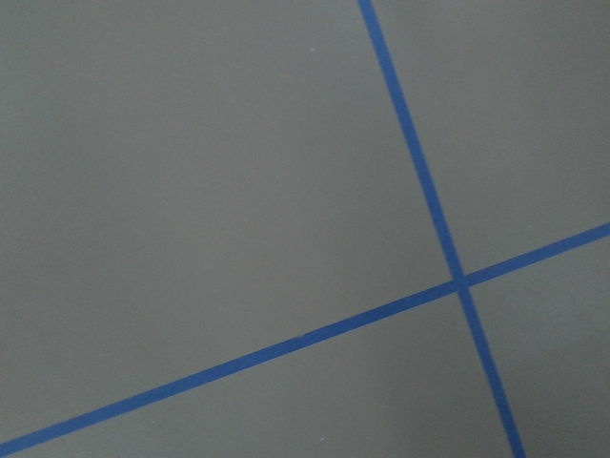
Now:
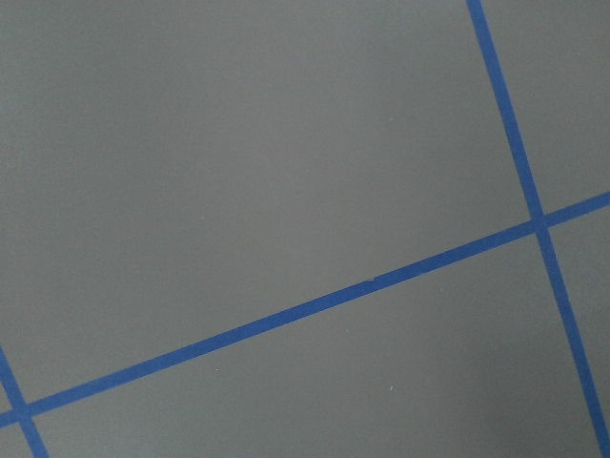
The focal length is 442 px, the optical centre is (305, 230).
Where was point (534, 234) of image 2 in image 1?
[455, 293]
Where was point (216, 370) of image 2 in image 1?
[152, 423]
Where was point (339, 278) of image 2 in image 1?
[270, 334]
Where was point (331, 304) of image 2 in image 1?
[262, 360]
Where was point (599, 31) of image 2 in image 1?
[515, 103]
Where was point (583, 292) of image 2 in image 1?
[504, 347]
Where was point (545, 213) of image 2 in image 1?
[465, 274]
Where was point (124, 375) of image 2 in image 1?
[63, 427]
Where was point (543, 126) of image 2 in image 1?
[462, 191]
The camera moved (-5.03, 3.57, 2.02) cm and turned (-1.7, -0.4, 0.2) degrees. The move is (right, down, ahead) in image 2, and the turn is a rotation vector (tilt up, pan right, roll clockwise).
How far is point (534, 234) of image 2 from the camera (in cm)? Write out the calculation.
Match in image 1: (455, 293)
Lens distortion: small
Without the rotation = (455, 293) rotated by (1.7, 0.4, -0.2) degrees = (458, 279)
Disparity in x = 458 - 534 = -76 px
Pixels from centre = 458 - 305 = 153 px
Depth = (focal length · move right - pixels from centre · move ahead) / disparity = (442 · (-5.03) - 153 · 2.02) / (-76) = (-2223.26 - 309.06) / (-76) = -2532.32 / (-76) = 33.3 cm
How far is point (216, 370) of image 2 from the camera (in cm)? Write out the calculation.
Match in image 1: (152, 423)
Lens distortion: small
Without the rotation = (152, 423) rotated by (1.7, 0.4, -0.2) degrees = (158, 408)
Disparity in x = 158 - 216 = -58 px
Pixels from centre = 158 - 305 = -147 px
Depth = (focal length · move right - pixels from centre · move ahead) / disparity = (442 · (-5.03) - (-147) · 2.02) / (-58) = (-2223.26 - (-296.94)) / (-58) = -1926.32 / (-58) = 33.2 cm
